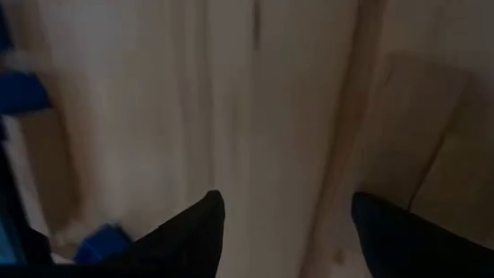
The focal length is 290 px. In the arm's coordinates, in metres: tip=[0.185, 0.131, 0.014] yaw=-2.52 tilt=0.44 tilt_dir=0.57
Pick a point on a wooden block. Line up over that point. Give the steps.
Wooden block: pixel (36, 144)
Spot straight below the gripper: (309, 189)
Offset right in the picture ≈ -0.174 m
Offset up in the picture ≈ 0.003 m
Picture right, in the arm's axes = (cos(yaw), sin(yaw)) = (cos(-2.52), sin(-2.52)) = (-0.813, -0.582)
Picture up, in the arm's axes = (-sin(yaw), cos(yaw)) = (0.582, -0.813)
Move = offset right × picture right + offset up × picture up = -0.174 × (-0.813, -0.582) + 0.003 × (0.582, -0.813) = (0.143, 0.099) m
Target = tip + move = (0.185, 0.131) + (0.143, 0.099) = (0.328, 0.230) m
Length of the move = √(0.143² + 0.099²) = 0.174 m
Lined up before moving (within 0.02 m)? 0.174 ≥ 0.02, so no
